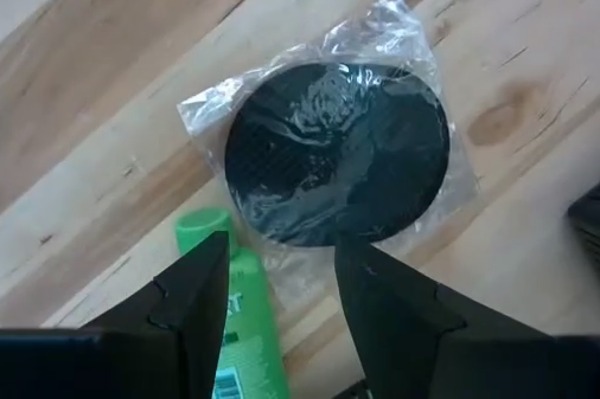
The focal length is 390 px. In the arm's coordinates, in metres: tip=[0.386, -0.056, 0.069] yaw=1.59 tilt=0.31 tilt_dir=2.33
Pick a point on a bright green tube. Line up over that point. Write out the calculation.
Bright green tube: at (250, 327)
Going straight down, the gripper lands at: (244, 220)
Offset right in the image ≈ -0.001 m
Offset up in the image ≈ -0.038 m
Image right, in the arm's axes = (cos(yaw), sin(yaw)) = (cos(1.59), sin(1.59)) = (-0.019, 1.000)
Image up, in the arm's axes = (-sin(yaw), cos(yaw)) = (-1.000, -0.019)
Move = offset right * image right + offset up * image up = -0.001 * (-0.019, 1.000) + (-0.038) * (-1.000, -0.019) = (0.038, 0.000) m
Target = tip + move = (0.386, -0.056) + (0.038, 0.000) = (0.424, -0.056) m
Length of the move = sqrt(0.038^2 + 0.000^2) = 0.038 m
Lined up already (within 0.02 m)? 0.038 >= 0.02, so no
